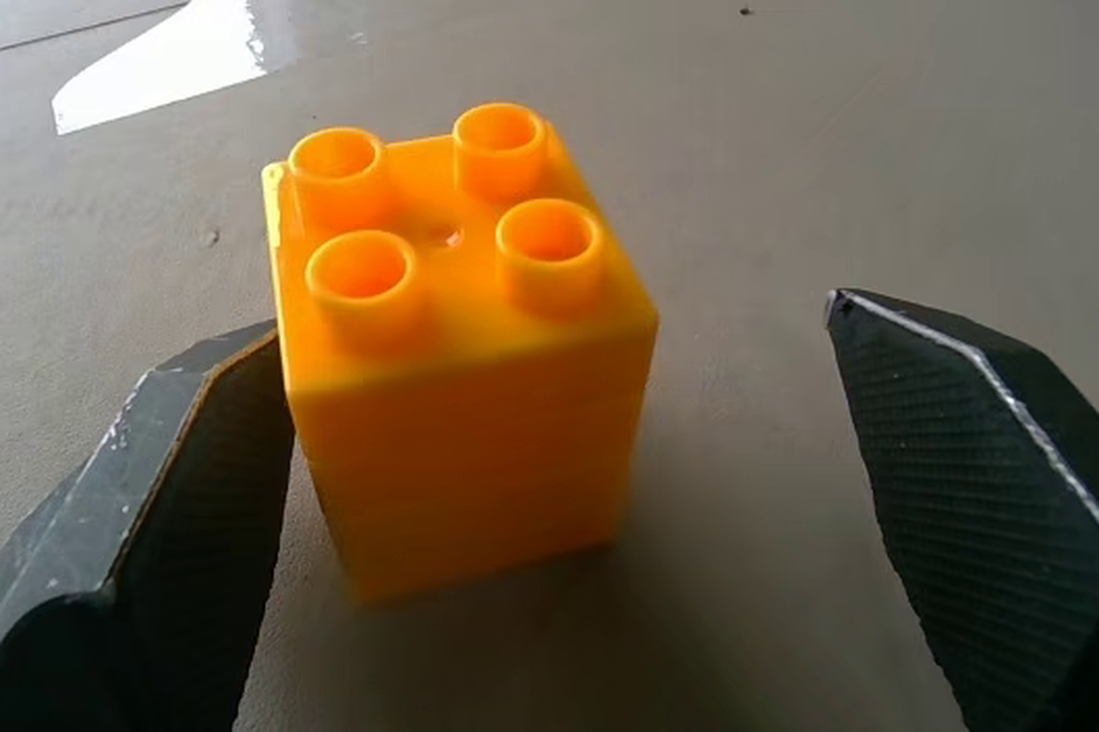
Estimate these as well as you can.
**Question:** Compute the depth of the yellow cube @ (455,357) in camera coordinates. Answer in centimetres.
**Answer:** It's 7.1 cm away.

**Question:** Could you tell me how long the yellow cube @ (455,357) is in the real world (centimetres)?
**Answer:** Probably 5.1 cm.

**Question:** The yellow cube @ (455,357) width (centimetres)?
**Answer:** My estimate is 3.4 cm.

